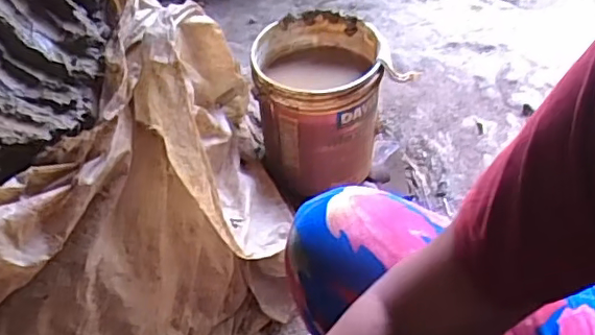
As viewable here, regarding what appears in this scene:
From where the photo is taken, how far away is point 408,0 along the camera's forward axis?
1.22 metres

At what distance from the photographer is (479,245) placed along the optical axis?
318 millimetres

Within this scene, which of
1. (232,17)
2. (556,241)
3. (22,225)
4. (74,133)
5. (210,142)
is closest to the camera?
(556,241)

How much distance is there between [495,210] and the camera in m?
0.31

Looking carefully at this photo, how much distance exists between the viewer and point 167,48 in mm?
506

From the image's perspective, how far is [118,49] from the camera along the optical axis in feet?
1.66

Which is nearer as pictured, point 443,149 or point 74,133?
point 74,133

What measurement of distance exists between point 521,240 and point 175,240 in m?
0.40

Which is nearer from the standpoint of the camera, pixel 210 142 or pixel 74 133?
pixel 74 133

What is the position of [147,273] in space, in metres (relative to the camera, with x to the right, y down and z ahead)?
(-0.148, 0.105, 0.587)

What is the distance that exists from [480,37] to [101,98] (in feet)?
2.50

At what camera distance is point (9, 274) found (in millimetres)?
427

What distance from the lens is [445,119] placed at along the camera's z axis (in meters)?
0.98

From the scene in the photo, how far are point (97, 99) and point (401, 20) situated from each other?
75.6cm

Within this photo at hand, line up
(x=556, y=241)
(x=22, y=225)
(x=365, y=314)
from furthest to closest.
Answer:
(x=22, y=225) > (x=365, y=314) > (x=556, y=241)

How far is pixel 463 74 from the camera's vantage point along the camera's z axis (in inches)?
39.80

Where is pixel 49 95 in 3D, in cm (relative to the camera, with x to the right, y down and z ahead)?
(-20.9, -6.1, 49.9)

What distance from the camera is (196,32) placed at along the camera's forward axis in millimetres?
618

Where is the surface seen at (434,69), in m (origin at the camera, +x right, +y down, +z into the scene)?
(0.235, -0.168, 1.022)

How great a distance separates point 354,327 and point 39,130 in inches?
11.51

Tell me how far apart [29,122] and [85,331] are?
19.5 cm

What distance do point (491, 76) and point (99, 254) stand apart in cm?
73.5

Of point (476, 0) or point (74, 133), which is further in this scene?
point (476, 0)
